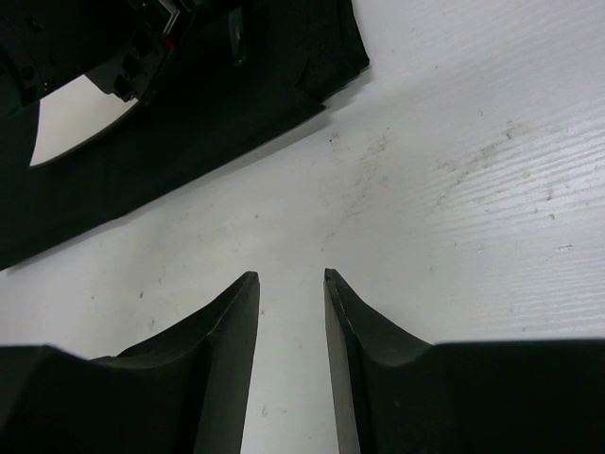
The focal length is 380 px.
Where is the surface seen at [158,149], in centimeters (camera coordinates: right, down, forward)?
(-11.6, -6.3, 29.5)

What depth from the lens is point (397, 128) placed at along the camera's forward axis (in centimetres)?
20.9

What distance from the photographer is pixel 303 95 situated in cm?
21.2

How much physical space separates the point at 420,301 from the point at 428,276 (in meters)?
0.01

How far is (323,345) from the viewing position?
0.21 metres

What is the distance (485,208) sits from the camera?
0.18 metres

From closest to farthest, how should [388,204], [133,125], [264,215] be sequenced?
[388,204]
[264,215]
[133,125]

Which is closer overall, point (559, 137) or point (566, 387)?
point (566, 387)

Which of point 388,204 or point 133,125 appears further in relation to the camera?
point 133,125

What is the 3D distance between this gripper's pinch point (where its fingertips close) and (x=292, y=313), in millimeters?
85

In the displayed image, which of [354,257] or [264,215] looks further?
[264,215]

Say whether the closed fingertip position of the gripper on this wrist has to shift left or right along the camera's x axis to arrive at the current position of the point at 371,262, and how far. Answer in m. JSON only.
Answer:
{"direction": "right", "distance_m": 0.042}

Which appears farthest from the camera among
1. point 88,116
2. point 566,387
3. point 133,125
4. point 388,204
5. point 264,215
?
point 88,116

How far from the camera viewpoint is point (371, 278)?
0.673 feet

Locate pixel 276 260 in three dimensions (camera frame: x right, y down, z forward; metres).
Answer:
(-0.018, 0.020, 0.239)

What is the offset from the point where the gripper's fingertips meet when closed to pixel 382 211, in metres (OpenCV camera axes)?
(0.048, -0.029, 0.058)

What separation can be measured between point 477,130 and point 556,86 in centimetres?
3.7

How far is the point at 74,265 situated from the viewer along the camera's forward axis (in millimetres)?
362

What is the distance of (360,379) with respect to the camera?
0.05 meters

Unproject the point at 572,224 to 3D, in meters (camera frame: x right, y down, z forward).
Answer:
(0.117, -0.002, 0.161)

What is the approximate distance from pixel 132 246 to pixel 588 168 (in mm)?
315

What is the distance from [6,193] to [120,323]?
242mm

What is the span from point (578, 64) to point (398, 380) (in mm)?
193

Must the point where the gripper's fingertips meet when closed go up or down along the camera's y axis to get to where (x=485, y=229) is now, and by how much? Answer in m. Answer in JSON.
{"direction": "up", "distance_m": 0.019}

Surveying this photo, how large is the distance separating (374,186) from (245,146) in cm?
9.4

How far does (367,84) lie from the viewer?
0.22 m

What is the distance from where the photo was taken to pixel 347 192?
0.22 m
